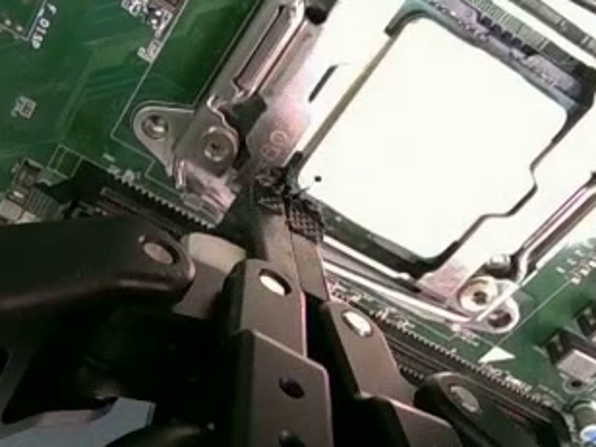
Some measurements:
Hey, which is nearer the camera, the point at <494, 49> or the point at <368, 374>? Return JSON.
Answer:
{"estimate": "point at <368, 374>"}
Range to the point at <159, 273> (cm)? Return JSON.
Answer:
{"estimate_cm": 10.6}
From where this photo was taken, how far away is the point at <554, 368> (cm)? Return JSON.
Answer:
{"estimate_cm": 20.0}
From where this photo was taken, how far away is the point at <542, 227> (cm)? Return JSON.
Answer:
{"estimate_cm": 17.0}
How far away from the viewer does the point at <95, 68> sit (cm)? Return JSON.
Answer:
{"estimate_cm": 15.4}
